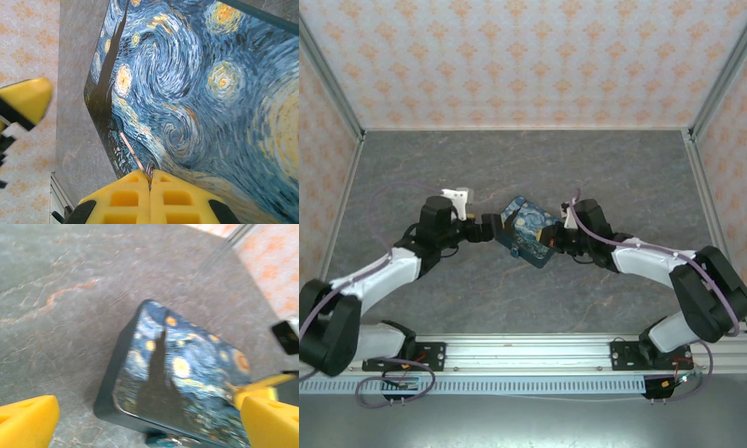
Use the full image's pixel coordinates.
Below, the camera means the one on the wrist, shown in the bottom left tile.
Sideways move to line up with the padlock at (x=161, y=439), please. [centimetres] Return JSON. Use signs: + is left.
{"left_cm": -1.3}
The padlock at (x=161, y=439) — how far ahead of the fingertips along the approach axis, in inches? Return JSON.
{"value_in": 2.2}
